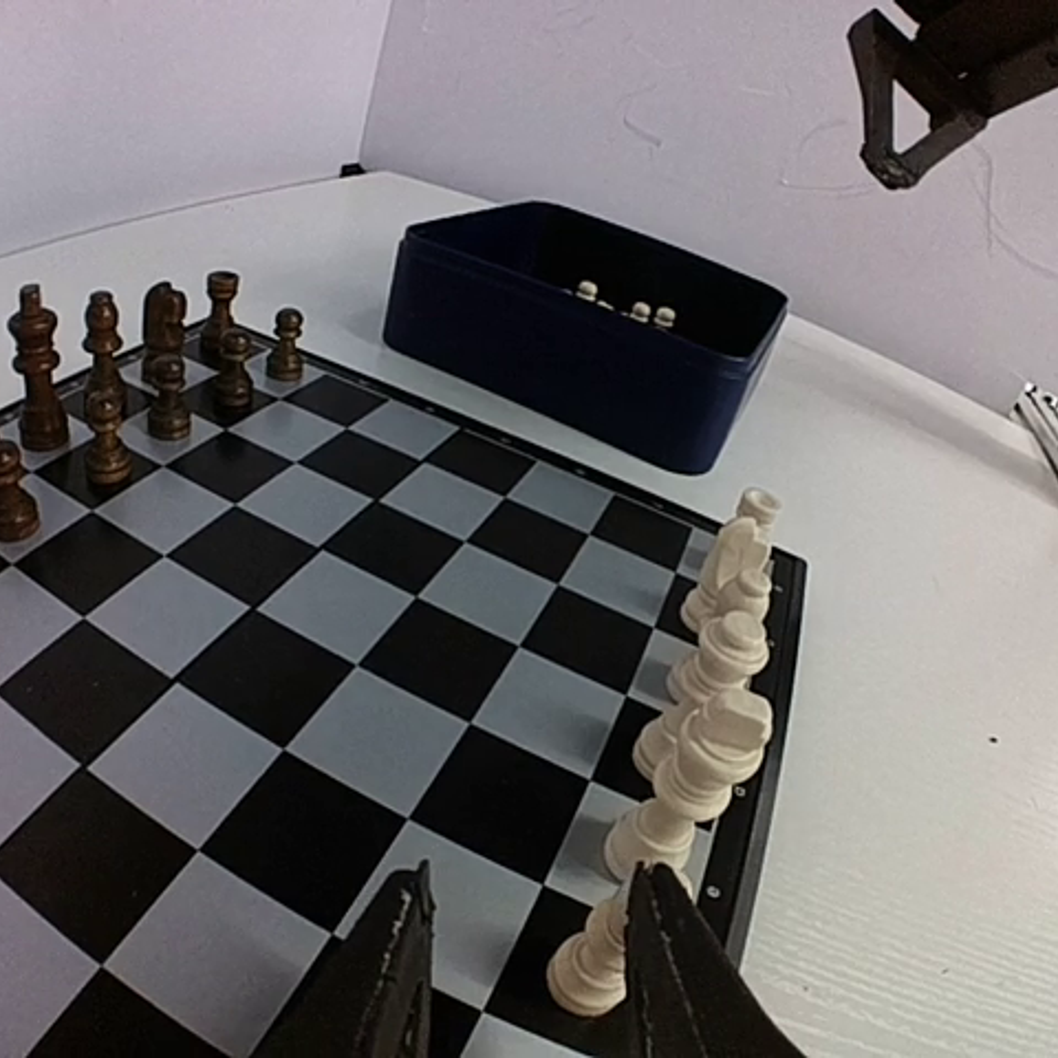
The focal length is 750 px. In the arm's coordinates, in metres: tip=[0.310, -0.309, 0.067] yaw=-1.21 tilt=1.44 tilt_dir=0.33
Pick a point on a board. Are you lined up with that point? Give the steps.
Board: at (362, 638)
Spot straight below the gripper: (474, 1009)
Gap right in the picture ≈ -0.035 m
Gap up in the picture ≈ 0.092 m
Picture right, in the arm's axes = (cos(yaw), sin(yaw)) = (cos(-1.21), sin(-1.21)) = (0.353, -0.936)
Picture up, in the arm's axes = (-sin(yaw), cos(yaw)) = (0.936, 0.353)
Move = gap right · picture right + gap up · picture up = -0.035 · (0.353, -0.936) + 0.092 · (0.936, 0.353) = (0.074, 0.065) m
New position = tip + move = (0.310, -0.309) + (0.074, 0.065) = (0.384, -0.244) m
Length of the move = √(0.074² + 0.065²) = 0.098 m
Lined up (within 0.02 m)? 0.098 ≥ 0.02, so no
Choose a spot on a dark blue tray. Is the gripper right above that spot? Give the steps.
Dark blue tray: at (486, 307)
Spot straight below the gripper: (474, 1009)
Gap right in the picture ≈ -0.019 m
Gap up in the picture ≈ 0.286 m
Picture right, in the arm's axes = (cos(yaw), sin(yaw)) = (cos(-1.21), sin(-1.21)) = (0.353, -0.936)
Picture up, in the arm's axes = (-sin(yaw), cos(yaw)) = (0.936, 0.353)
Move = gap right · picture right + gap up · picture up = -0.019 · (0.353, -0.936) + 0.286 · (0.936, 0.353) = (0.261, 0.119) m
New position = tip + move = (0.310, -0.309) + (0.261, 0.119) = (0.571, -0.190) m
Length of the move = √(0.261² + 0.119²) = 0.287 m
Lined up (within 0.02 m)? 0.287 ≥ 0.02, so no
